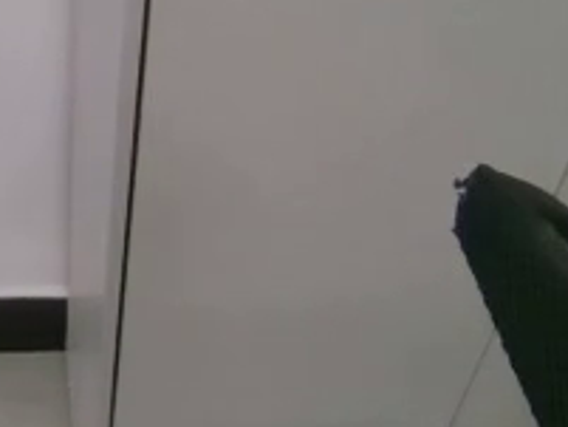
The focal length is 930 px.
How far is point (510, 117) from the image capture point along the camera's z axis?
45.7 cm

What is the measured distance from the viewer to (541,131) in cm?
46.7

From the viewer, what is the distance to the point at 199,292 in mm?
477

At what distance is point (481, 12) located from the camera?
1.368 feet

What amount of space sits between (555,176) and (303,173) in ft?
0.41

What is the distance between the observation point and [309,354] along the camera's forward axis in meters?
0.53

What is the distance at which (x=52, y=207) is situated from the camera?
702 millimetres

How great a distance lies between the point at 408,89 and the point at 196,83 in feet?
0.31

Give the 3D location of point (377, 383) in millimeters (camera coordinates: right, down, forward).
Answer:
(49, 98, 560)

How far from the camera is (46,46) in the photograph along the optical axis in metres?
0.62

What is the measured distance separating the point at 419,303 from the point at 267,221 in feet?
0.36

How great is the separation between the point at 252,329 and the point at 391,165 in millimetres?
117

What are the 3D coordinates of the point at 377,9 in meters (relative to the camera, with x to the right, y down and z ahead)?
(0.035, -0.083, 0.401)

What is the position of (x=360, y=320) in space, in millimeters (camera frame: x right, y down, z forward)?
(37, 58, 522)

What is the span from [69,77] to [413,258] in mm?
281

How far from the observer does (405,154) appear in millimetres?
454

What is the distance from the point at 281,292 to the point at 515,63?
0.15 metres

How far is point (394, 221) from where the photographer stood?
479mm
